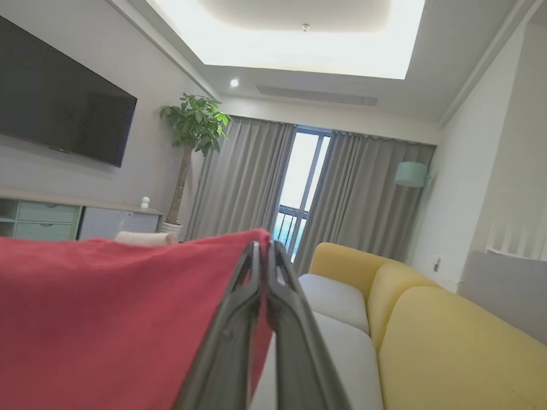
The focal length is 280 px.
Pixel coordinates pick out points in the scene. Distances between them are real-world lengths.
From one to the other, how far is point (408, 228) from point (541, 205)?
6.478 feet

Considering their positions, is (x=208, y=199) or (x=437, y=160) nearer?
(x=437, y=160)

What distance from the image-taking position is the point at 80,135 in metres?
2.30

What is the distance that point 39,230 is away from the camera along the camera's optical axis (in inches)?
73.75

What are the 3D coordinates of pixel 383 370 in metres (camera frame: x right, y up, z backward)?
(0.441, -0.665, -1.086)

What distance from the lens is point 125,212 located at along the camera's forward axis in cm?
254.5

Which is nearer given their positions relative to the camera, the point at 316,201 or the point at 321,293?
the point at 321,293

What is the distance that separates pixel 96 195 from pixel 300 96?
261.8 cm

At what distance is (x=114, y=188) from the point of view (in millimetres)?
2783

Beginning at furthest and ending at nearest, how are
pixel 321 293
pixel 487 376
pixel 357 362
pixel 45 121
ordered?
pixel 45 121, pixel 321 293, pixel 357 362, pixel 487 376

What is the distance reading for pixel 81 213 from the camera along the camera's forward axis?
215.2 centimetres

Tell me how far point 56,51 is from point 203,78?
1.94 m

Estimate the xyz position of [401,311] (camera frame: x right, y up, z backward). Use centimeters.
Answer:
(54.1, -45.0, -116.5)

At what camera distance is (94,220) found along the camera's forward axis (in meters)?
2.27

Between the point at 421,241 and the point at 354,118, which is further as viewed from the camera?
the point at 354,118

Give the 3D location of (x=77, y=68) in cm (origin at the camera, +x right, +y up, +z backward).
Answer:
(-153.9, 107.6, -217.8)

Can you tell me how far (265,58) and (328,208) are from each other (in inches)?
72.95

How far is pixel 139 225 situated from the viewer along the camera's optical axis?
2.75m

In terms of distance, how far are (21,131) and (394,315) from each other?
2618 mm

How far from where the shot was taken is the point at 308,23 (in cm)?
256.4

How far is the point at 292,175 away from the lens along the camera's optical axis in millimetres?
3934

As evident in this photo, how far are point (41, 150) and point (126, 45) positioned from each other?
4.123 feet

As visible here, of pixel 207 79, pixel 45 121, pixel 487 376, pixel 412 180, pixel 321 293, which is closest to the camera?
pixel 487 376
